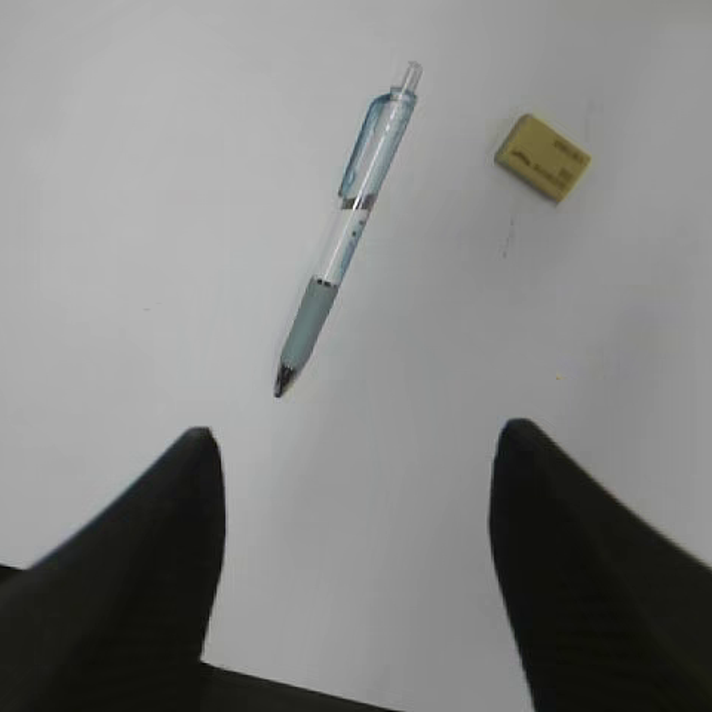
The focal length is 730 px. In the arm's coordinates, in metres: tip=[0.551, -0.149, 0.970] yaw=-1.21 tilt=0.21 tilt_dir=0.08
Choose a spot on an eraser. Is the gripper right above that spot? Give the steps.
Eraser: pixel (546, 159)
Going straight down, the gripper lands at: (327, 291)
Offset right in the picture ≈ 0.088 m
Offset up in the picture ≈ 0.053 m
Picture right, in the arm's axes = (cos(yaw), sin(yaw)) = (cos(-1.21), sin(-1.21)) = (0.353, -0.936)
Picture up, in the arm's axes = (-sin(yaw), cos(yaw)) = (0.936, 0.353)
Move = offset right * picture right + offset up * picture up = 0.088 * (0.353, -0.936) + 0.053 * (0.936, 0.353) = (0.081, -0.064) m
Goal = tip + move = (0.551, -0.149) + (0.081, -0.064) = (0.632, -0.213) m
Length of the move = sqrt(0.081^2 + (-0.064)^2) = 0.103 m
Lined up (within 0.02 m)? 0.103 >= 0.02, so no
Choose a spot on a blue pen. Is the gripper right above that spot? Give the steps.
Blue pen: pixel (390, 110)
Going straight down, the gripper lands at: (327, 291)
Offset right in the picture ≈ 0.026 m
Offset up in the picture ≈ 0.071 m
Picture right, in the arm's axes = (cos(yaw), sin(yaw)) = (cos(-1.21), sin(-1.21)) = (0.353, -0.936)
Picture up, in the arm's axes = (-sin(yaw), cos(yaw)) = (0.936, 0.353)
Move = offset right * picture right + offset up * picture up = 0.026 * (0.353, -0.936) + 0.071 * (0.936, 0.353) = (0.076, 0.001) m
Goal = tip + move = (0.551, -0.149) + (0.076, 0.001) = (0.627, -0.148) m
Length of the move = sqrt(0.076^2 + 0.001^2) = 0.076 m
Lined up (within 0.02 m)? 0.076 >= 0.02, so no
